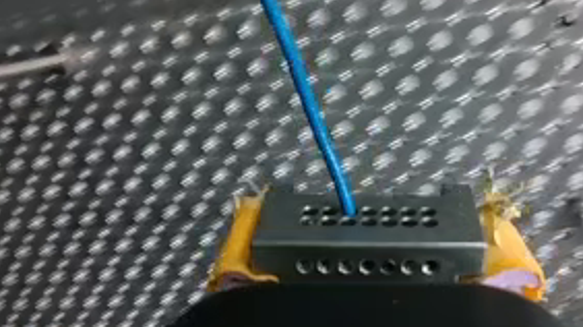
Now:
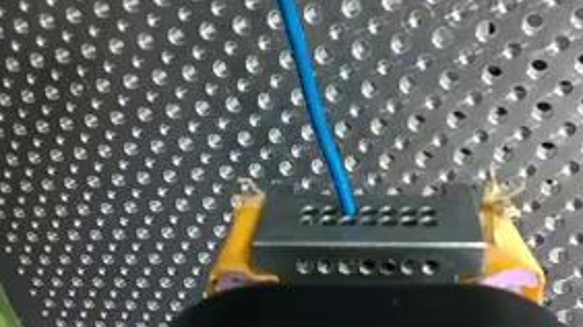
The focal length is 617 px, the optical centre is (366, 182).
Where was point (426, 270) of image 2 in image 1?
moved
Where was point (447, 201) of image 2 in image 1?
on the gripper
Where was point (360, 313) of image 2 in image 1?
on the gripper
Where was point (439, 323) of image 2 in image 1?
on the gripper
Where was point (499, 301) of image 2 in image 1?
on the gripper
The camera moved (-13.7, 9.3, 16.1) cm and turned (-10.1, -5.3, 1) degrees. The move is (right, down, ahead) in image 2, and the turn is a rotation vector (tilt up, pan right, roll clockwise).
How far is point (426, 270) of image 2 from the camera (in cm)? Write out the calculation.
In image 1: it moved, so can't triangulate
Depth by eye ≈ 11.1 cm
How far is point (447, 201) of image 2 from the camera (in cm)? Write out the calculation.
In image 1: it moves with the camera, so can't triangulate
Depth by eye ≈ 12.0 cm
